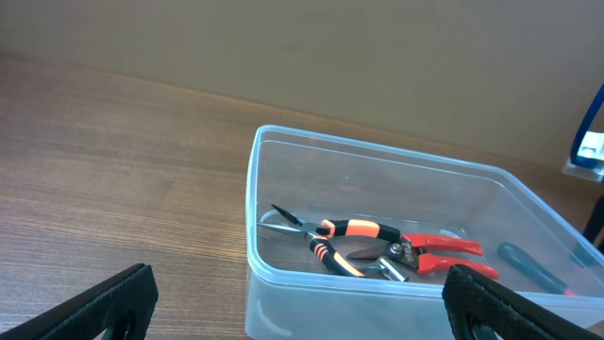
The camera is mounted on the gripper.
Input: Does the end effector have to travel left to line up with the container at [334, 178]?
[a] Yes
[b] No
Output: b
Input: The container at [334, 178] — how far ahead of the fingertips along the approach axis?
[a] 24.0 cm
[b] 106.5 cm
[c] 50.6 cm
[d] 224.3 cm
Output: a
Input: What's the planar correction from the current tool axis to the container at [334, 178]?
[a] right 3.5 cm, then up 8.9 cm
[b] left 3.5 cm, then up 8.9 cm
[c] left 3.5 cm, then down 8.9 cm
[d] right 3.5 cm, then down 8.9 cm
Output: d
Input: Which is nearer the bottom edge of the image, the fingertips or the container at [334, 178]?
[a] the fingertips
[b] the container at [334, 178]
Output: a
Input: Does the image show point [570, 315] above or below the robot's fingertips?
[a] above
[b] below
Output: b
